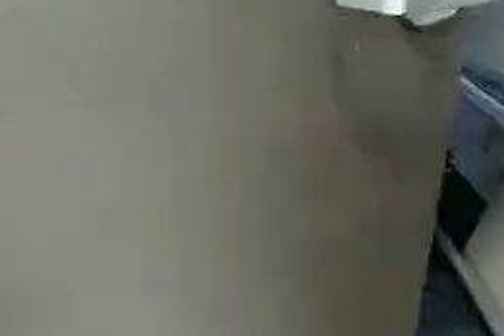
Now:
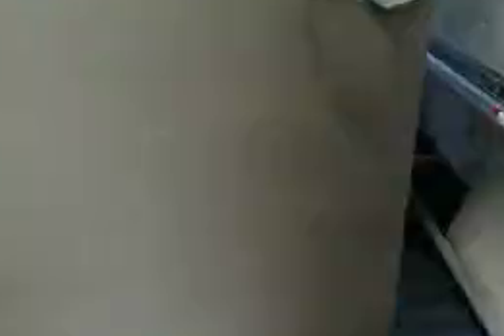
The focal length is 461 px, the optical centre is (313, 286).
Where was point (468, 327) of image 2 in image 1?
out of view
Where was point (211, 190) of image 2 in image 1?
[222, 231]
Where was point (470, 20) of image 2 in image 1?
[488, 31]
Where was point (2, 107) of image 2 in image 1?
out of view
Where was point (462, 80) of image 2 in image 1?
[484, 94]
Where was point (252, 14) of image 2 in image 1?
[271, 37]
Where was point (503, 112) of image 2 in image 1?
out of view
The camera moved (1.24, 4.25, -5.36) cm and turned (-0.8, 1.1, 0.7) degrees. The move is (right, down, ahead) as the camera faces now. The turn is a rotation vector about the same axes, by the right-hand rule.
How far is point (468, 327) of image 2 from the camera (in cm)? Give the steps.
Same point in image 1: out of view, so can't triangulate
Depth by eye ≈ 145.9 cm
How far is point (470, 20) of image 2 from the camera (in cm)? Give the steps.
Same point in image 1: (488, 31)
Lens distortion: small
Without the rotation = (488, 31) rotated by (0.8, -1.1, -0.7) degrees = (476, 22)
Parallax in x = 476 - 470 = 6 px, too small to triangulate
Depth by eye ≈ 125.7 cm
